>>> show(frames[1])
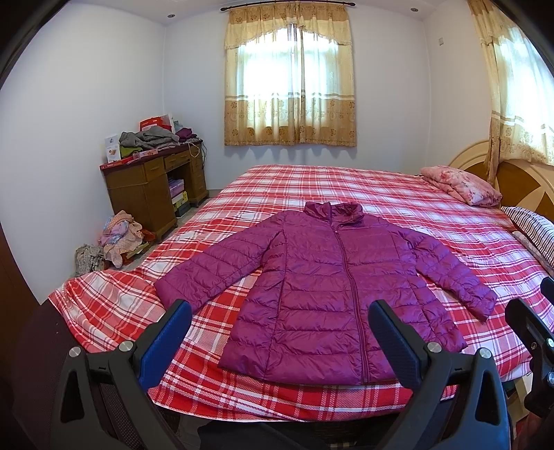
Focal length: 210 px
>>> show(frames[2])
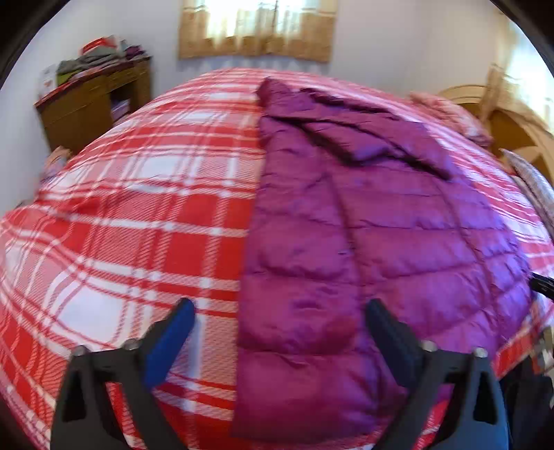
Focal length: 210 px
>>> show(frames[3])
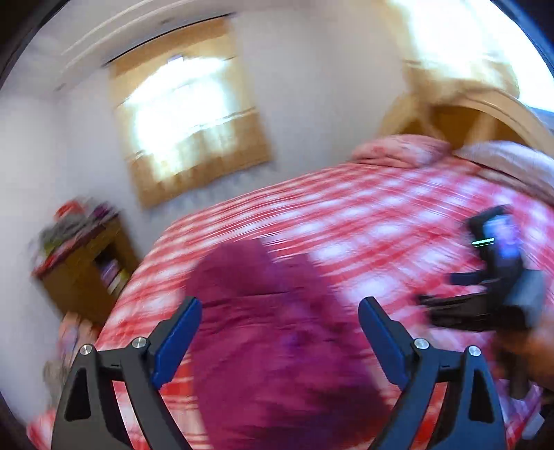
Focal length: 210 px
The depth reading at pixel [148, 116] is 159.5cm.
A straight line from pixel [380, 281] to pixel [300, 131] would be 211.4cm long.
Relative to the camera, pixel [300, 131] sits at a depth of 208.6cm.
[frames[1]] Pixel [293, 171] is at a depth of 137.9cm.
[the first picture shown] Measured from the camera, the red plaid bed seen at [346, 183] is 112.9cm away.
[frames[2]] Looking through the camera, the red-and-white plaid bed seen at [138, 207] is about 16.0cm away.
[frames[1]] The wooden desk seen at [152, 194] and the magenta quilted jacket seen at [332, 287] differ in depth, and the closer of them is the magenta quilted jacket.
